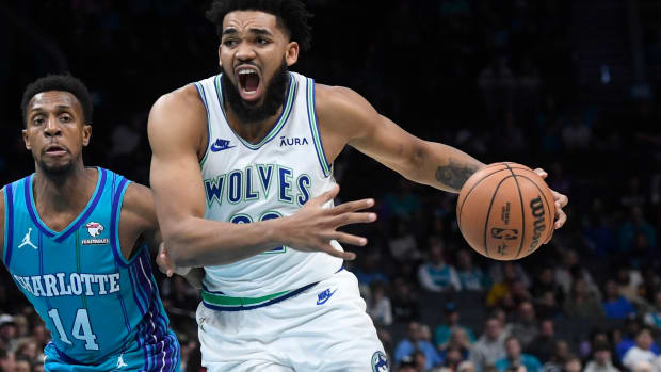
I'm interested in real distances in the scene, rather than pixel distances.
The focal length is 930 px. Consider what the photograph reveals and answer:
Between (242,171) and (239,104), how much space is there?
29cm

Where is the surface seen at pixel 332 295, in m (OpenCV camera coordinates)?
(0.01, 0.48, 4.08)

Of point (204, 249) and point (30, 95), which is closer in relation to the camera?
point (204, 249)

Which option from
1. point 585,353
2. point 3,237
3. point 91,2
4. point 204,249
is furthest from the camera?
point 91,2

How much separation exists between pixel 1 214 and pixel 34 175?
9.6 inches

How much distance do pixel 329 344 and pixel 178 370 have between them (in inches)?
36.8

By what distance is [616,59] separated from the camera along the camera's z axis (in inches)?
669

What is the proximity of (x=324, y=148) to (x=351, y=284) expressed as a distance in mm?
622

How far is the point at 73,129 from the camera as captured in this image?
416 cm

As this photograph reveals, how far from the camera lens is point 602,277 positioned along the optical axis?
13031 millimetres

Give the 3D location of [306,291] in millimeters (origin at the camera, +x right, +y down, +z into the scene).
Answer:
(-105, 462, 4078)

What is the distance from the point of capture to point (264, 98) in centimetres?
400

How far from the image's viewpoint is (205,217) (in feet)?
13.1

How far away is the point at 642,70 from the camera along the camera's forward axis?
649 inches

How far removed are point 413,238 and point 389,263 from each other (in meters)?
0.51

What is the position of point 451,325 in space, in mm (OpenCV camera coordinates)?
(1442, 1664, 11109)

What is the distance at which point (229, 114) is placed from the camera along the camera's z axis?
404cm

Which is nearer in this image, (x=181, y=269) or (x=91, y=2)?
(x=181, y=269)

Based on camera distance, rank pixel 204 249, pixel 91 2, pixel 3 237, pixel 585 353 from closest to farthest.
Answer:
pixel 204 249, pixel 3 237, pixel 585 353, pixel 91 2

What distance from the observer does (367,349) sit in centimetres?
391

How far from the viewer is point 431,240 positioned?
1240 centimetres

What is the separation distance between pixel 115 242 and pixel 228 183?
61cm

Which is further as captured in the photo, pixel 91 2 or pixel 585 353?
pixel 91 2
